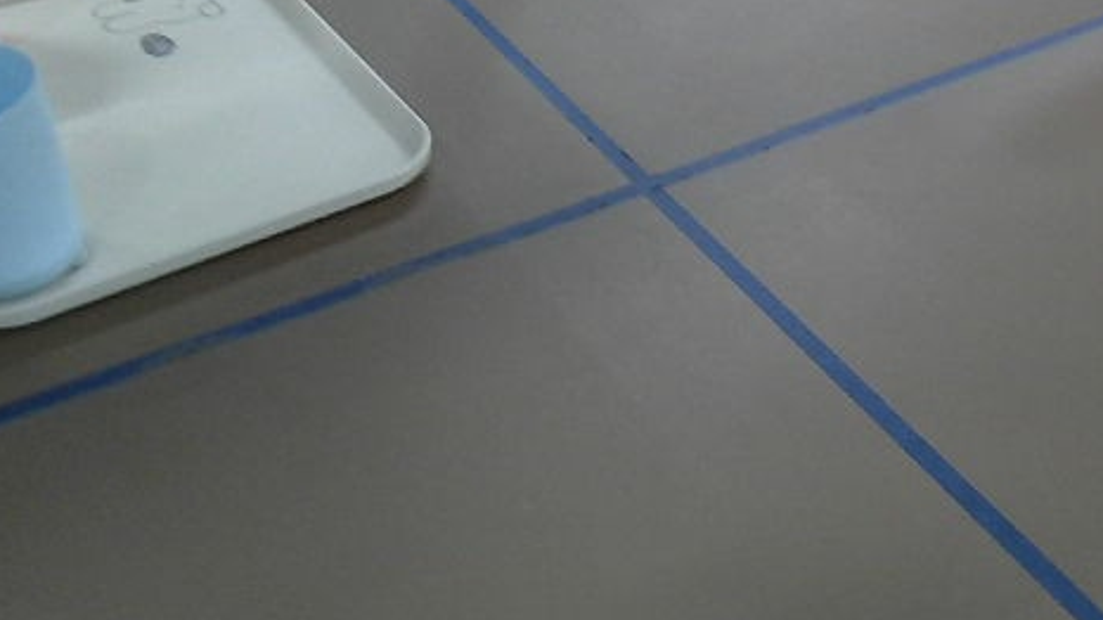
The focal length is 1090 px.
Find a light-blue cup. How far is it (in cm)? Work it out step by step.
Location: (15, 202)
Endpoints: (18, 53), (18, 294)
Size in pixels = 294 - 53 = 241 px
Real size ≈ 9.7 cm
Depth = focal length × real size / size in pixels = 1090 × 9.7 / 241 = 43.9 cm
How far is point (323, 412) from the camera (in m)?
0.422
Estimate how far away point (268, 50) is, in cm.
62.5
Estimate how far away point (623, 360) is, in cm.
44.9
